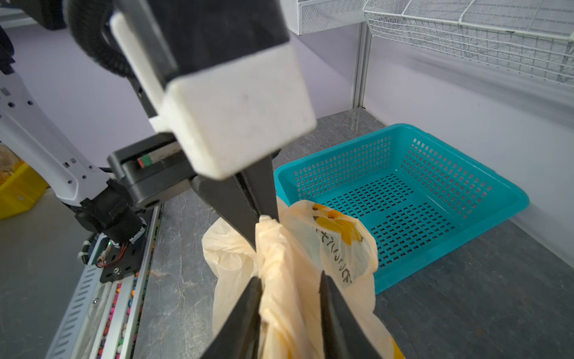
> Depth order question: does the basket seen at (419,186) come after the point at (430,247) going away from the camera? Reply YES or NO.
YES
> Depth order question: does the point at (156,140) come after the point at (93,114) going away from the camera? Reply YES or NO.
NO
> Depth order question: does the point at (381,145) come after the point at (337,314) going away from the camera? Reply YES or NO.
YES
